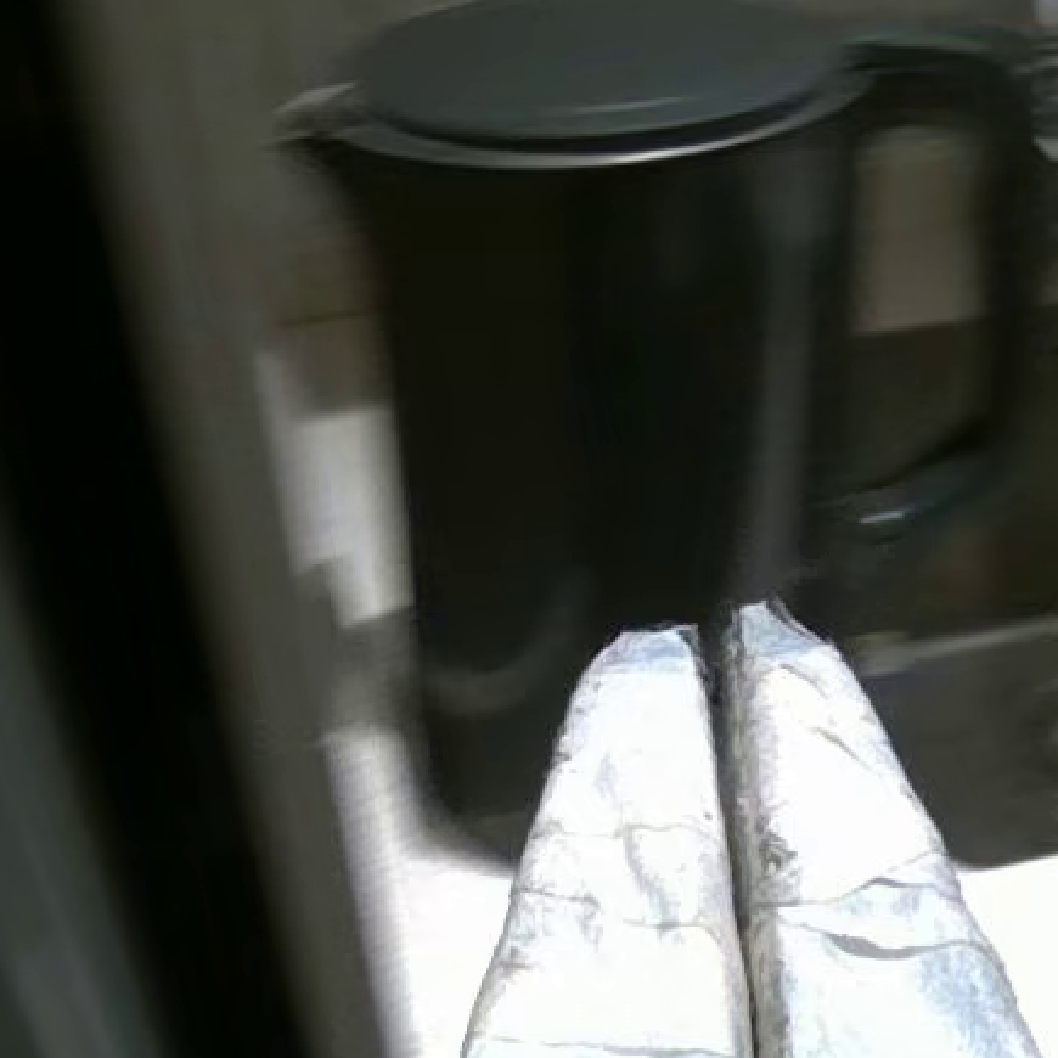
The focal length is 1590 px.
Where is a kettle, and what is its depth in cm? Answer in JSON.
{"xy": [580, 147], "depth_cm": 35.1}
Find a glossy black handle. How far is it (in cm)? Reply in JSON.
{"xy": [937, 66], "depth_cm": 39.9}
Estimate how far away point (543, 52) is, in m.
0.389
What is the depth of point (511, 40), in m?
0.397
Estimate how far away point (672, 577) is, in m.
0.421
